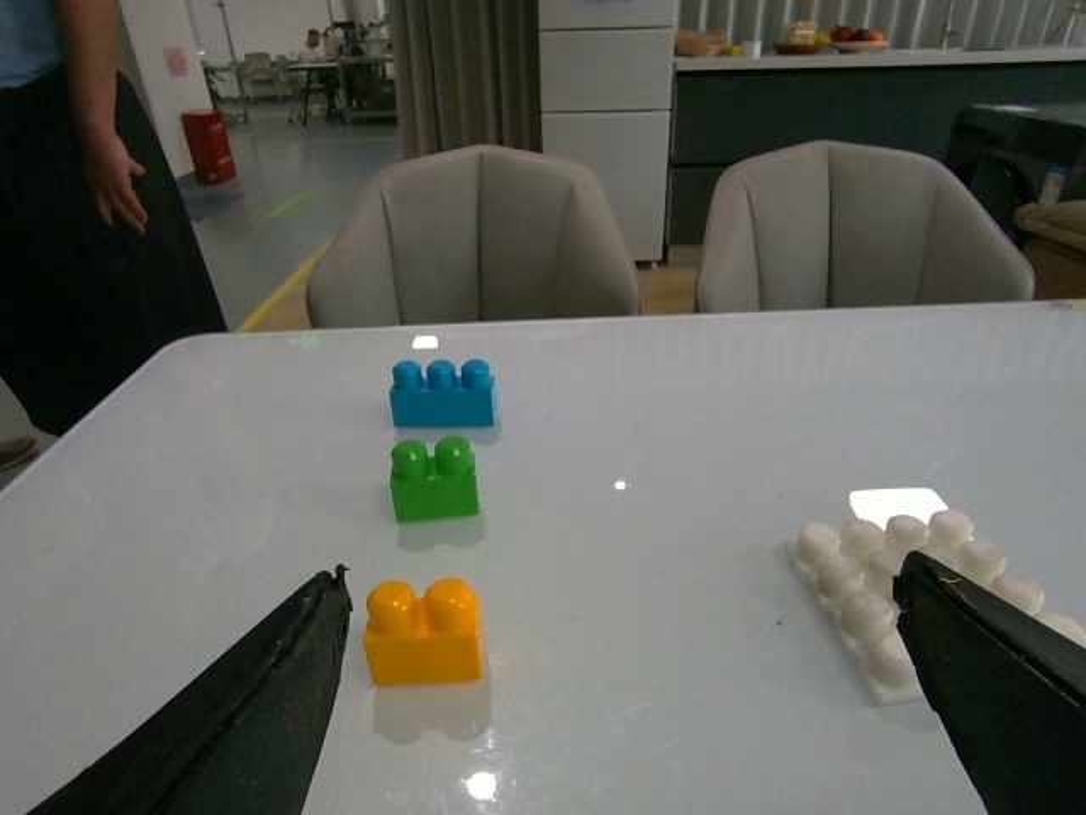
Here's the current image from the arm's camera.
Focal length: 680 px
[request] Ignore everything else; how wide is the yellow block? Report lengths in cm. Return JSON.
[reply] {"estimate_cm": 6.3}
